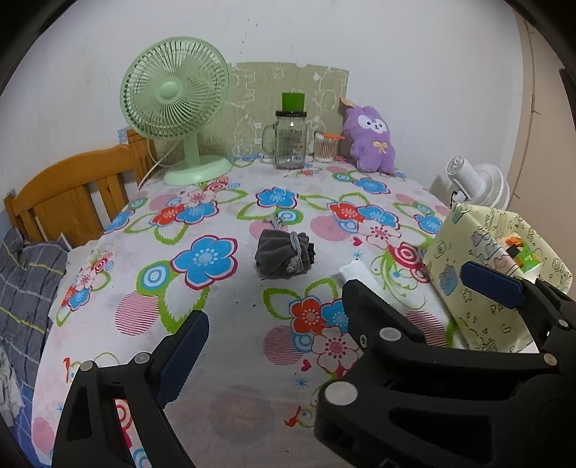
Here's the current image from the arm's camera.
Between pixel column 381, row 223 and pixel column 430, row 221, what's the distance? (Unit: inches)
4.6 inches

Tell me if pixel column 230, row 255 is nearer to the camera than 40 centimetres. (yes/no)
Yes

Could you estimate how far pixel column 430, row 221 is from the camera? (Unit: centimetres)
34.9 centimetres

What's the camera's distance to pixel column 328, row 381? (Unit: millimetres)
150 millimetres

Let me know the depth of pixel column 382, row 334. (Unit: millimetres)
61 millimetres

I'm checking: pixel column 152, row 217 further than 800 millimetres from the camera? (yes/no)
No

